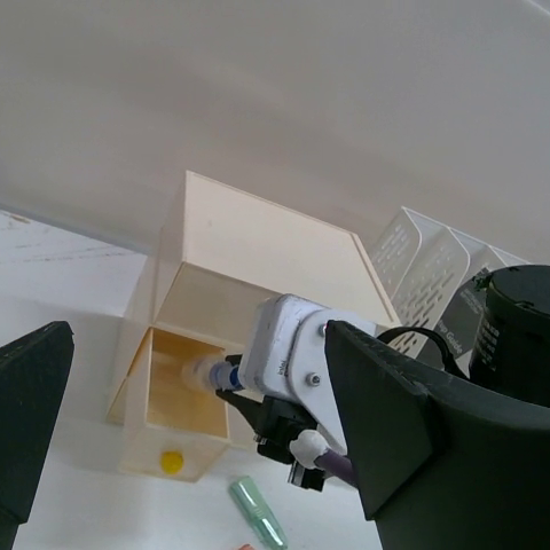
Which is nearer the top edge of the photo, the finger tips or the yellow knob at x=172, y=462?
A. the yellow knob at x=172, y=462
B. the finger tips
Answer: B. the finger tips
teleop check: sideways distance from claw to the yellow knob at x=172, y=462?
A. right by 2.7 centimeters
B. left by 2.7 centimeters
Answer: B. left by 2.7 centimeters
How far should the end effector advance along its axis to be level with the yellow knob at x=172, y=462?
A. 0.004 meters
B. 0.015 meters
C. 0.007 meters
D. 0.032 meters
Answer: D. 0.032 meters
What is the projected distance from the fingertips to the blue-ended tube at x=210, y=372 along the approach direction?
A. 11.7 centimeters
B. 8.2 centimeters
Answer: B. 8.2 centimeters
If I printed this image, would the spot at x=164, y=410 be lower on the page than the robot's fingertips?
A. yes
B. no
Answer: A. yes
